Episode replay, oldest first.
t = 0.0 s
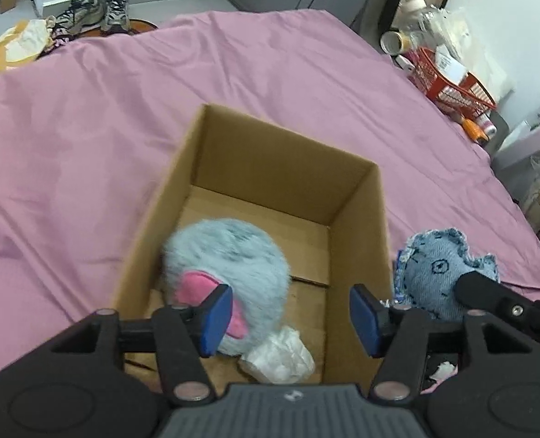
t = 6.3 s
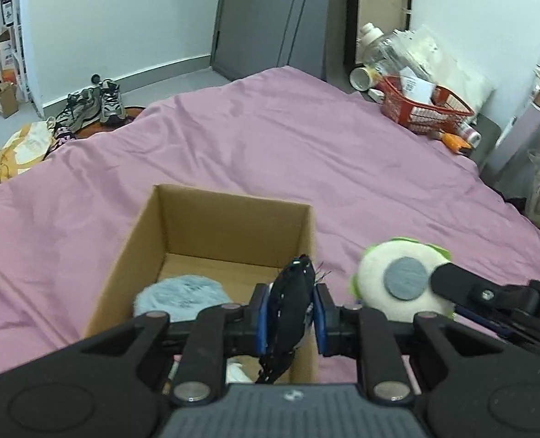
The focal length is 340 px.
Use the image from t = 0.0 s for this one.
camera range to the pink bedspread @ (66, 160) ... 11.0 in.
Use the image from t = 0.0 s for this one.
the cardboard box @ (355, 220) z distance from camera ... 11.0 in.
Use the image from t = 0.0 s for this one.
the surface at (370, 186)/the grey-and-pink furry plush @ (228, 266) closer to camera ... The grey-and-pink furry plush @ (228, 266).
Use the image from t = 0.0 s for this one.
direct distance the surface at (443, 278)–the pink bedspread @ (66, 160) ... 12.6 in.
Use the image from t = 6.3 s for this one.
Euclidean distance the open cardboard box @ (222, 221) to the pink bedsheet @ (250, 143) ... 8.8 in.
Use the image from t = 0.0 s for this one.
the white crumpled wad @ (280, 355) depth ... 8.6 in.
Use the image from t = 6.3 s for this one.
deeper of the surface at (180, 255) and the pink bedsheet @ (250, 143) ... The pink bedsheet @ (250, 143).
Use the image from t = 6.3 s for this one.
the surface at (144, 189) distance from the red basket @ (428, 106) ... 21.6 in.
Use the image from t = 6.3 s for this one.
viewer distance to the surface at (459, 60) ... 34.2 in.
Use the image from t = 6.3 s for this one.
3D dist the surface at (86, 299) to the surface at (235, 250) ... 6.7 in.
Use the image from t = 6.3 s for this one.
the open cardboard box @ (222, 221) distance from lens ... 13.2 in.
